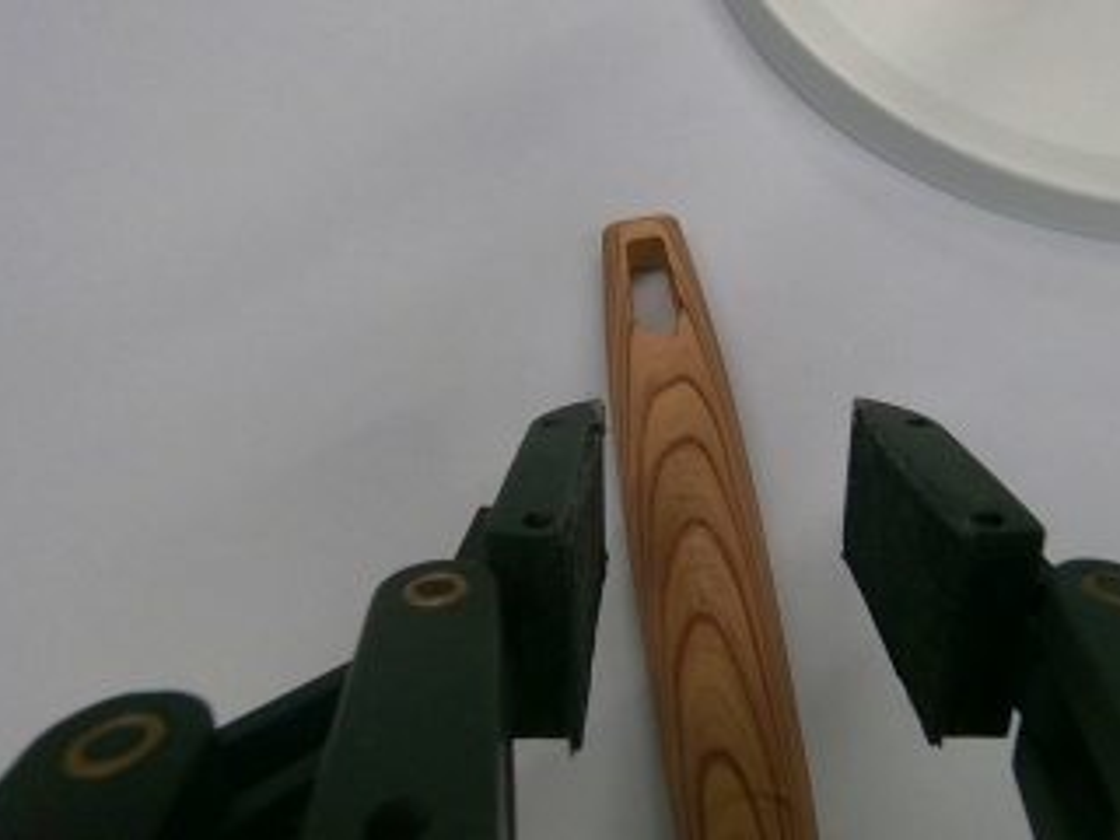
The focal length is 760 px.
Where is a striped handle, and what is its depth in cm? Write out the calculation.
Pixel: (694, 526)
Opposite edges: (626, 545), (761, 523)
Size in pixels = √((761 - 626)² + (545 - 523)²) = 137 px
Physical size ≈ 2.5 cm
Depth = focal length × physical size / size in pixels = 760 × 2.5 / 137 = 13.9 cm
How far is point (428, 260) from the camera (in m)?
0.16
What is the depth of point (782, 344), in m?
0.15
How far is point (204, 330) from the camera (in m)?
0.16
